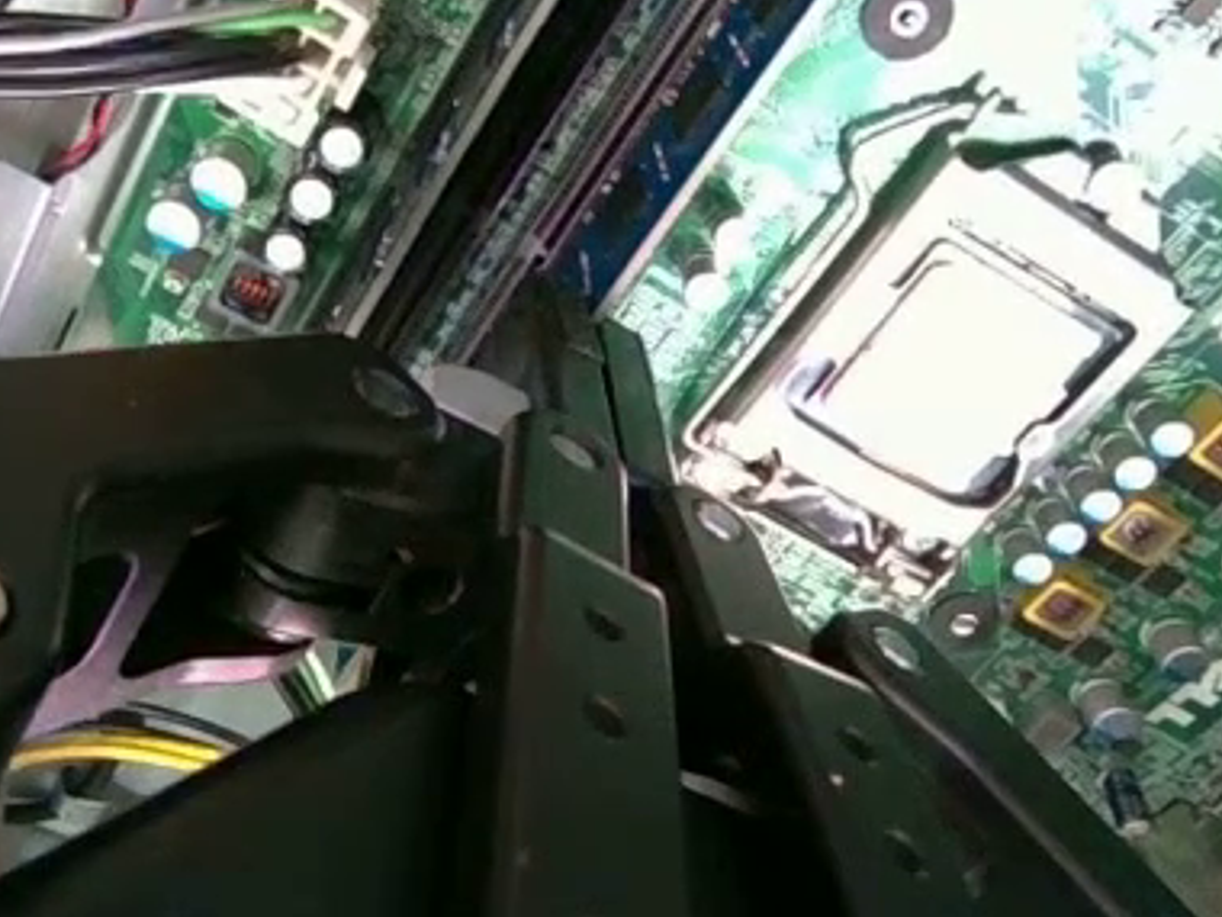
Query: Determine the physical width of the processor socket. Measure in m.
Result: 0.066
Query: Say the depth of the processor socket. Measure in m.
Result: 0.189
